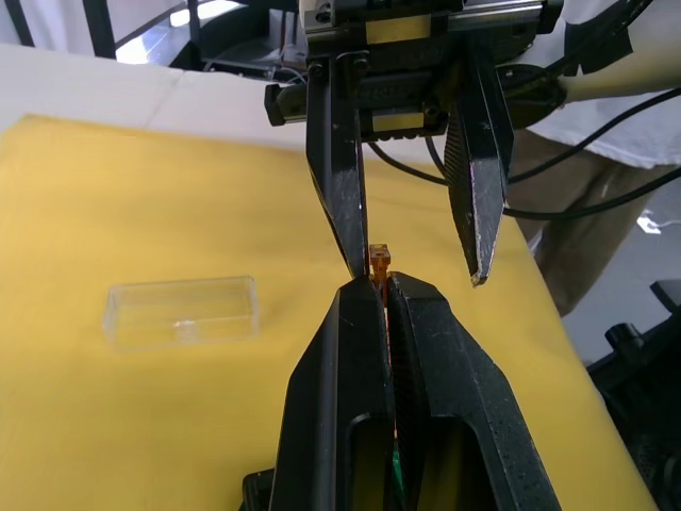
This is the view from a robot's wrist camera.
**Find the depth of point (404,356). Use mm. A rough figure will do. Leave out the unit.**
70

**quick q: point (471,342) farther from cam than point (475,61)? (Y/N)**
N

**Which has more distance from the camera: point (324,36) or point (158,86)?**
point (158,86)

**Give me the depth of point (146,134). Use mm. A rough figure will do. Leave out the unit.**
454

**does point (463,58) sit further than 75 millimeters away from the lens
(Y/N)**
Y

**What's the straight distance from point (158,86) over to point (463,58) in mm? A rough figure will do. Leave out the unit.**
546

